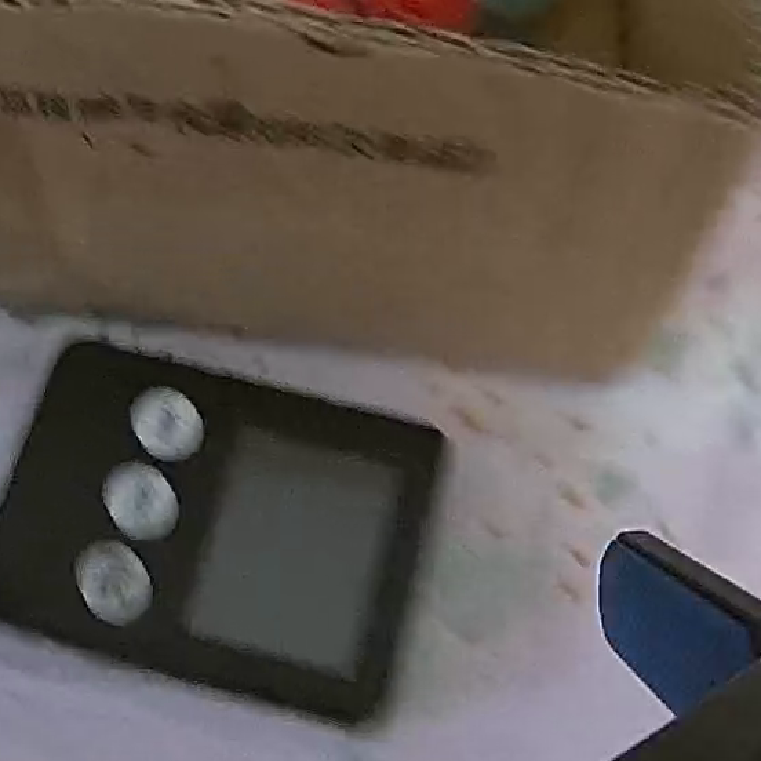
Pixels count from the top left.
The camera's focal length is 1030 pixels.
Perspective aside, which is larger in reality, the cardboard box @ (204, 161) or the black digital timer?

the cardboard box

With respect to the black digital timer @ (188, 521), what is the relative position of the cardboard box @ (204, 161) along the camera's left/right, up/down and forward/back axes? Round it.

right by 0 cm, up by 5 cm, back by 2 cm

